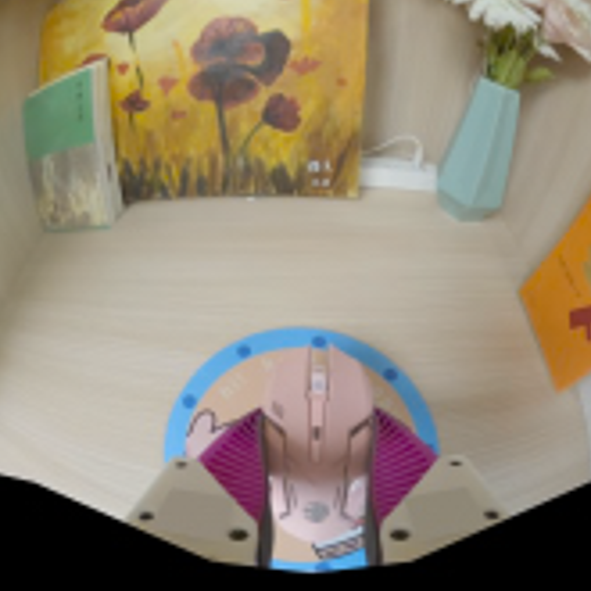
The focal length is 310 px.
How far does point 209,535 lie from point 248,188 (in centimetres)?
38.7

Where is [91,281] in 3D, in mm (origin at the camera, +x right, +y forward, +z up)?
(-249, 322, 16)

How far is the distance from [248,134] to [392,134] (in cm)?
21.7

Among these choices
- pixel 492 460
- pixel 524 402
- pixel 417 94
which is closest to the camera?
pixel 492 460

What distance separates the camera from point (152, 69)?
28.0 cm

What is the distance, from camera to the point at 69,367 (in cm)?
25.2

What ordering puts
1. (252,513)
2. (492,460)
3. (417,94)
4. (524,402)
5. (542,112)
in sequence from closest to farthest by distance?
(252,513) → (492,460) → (524,402) → (542,112) → (417,94)

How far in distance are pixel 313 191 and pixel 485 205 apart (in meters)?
0.228

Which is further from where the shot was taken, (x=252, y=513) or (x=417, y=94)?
(x=417, y=94)

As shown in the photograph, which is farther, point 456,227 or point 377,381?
point 456,227

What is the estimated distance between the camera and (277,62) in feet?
0.917

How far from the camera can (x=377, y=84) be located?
1.158 feet

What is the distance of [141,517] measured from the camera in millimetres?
65

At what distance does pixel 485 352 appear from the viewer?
26.1cm

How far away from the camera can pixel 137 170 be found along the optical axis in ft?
1.223

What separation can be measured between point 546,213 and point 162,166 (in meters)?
0.503

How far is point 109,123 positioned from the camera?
0.317m

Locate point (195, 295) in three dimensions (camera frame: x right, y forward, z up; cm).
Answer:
(-10.2, 30.7, 0.0)

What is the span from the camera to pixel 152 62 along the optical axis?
10.73 inches

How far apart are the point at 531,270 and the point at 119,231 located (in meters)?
0.555

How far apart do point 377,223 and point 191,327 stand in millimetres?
250

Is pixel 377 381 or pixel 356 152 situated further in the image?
pixel 356 152

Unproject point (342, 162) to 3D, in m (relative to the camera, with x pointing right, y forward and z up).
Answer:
(0.056, 0.359, 0.163)
